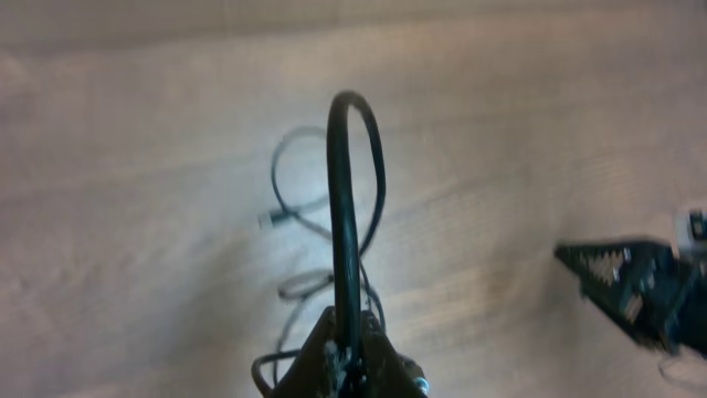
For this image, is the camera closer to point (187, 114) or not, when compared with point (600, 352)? Yes
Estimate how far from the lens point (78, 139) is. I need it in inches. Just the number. 15.8
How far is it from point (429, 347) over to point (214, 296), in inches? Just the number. 10.4
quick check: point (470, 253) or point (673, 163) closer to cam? point (470, 253)
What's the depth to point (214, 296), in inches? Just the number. 15.8
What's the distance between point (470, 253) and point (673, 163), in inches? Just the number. 16.9
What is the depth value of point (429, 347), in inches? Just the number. 17.6
